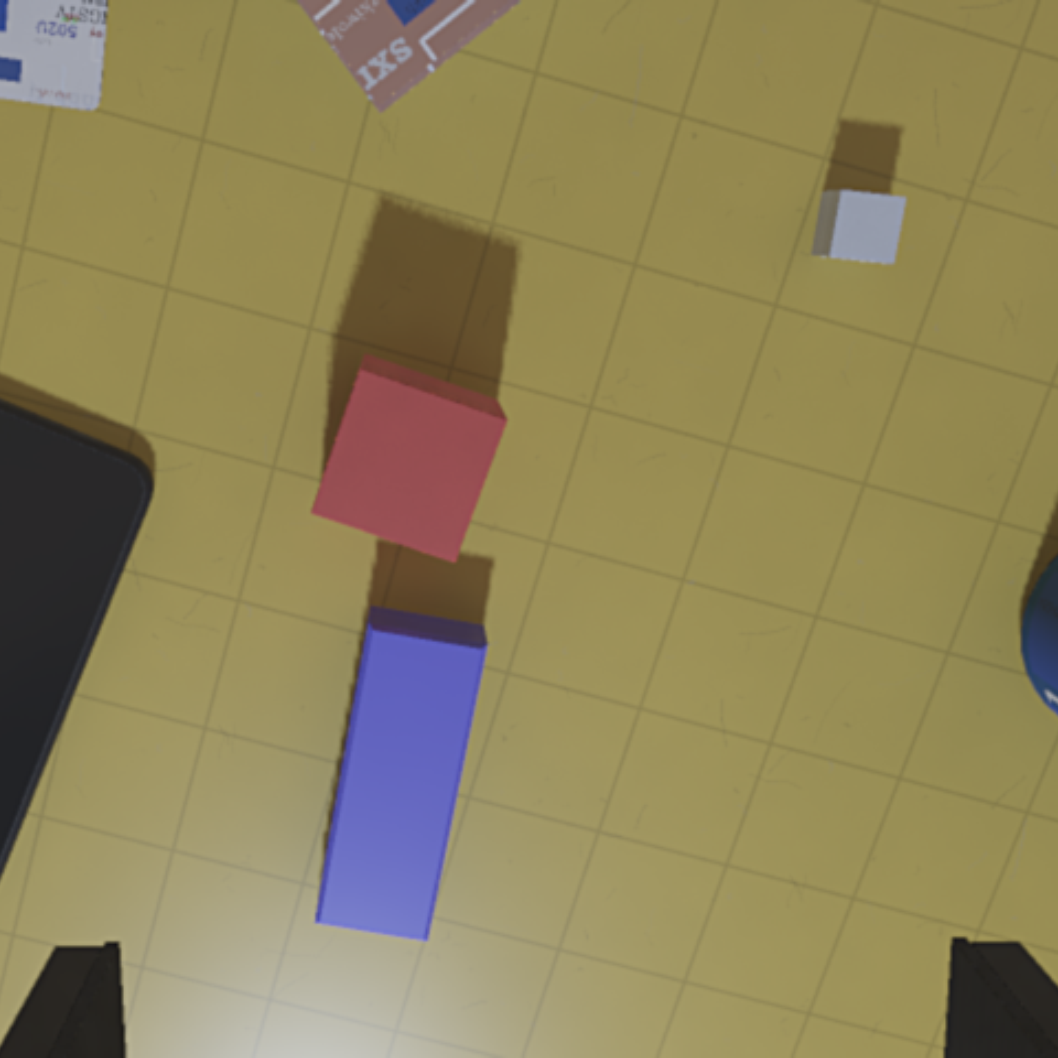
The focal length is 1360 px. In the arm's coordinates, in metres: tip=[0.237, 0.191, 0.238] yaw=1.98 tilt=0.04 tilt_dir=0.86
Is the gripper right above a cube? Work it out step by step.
Cube: at (411, 459)
Going straight down, the gripper lands at: (445, 479)
Gap right in the image ≈ -0.008 m
Gap up in the image ≈ 0.006 m
Image right, in the arm's axes = (cos(yaw), sin(yaw)) = (cos(1.98), sin(1.98)) = (-0.398, 0.917)
Image up, in the arm's axes = (-sin(yaw), cos(yaw)) = (-0.917, -0.398)
Move = gap right * image right + gap up * image up = -0.008 * (-0.398, 0.917) + 0.006 * (-0.917, -0.398) = (-0.002, -0.010) m
Goal = tip + move = (0.237, 0.191) + (-0.002, -0.010) = (0.235, 0.181) m
Distance to move = sqrt((-0.002)^2 + (-0.010)^2) = 0.010 m
Lined up (within 0.02 m)? 0.010 < 0.02, so yes
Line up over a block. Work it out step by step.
Block: at (400, 772)
Going straight down, the gripper lands at: (445, 479)
Gap right in the image ≈ -0.014 m
Gap up in the image ≈ -0.087 m
Image right, in the arm's axes = (cos(yaw), sin(yaw)) = (cos(1.98), sin(1.98)) = (-0.398, 0.917)
Image up, in the arm's axes = (-sin(yaw), cos(yaw)) = (-0.917, -0.398)
Move = gap right * image right + gap up * image up = -0.014 * (-0.398, 0.917) + (-0.087) * (-0.917, -0.398) = (0.085, 0.022) m
Goal = tip + move = (0.237, 0.191) + (0.085, 0.022) = (0.322, 0.213) m
Distance to move = sqrt(0.085^2 + 0.022^2) = 0.088 m
Lined up already (within 0.02 m)? 0.088 >= 0.02, so no
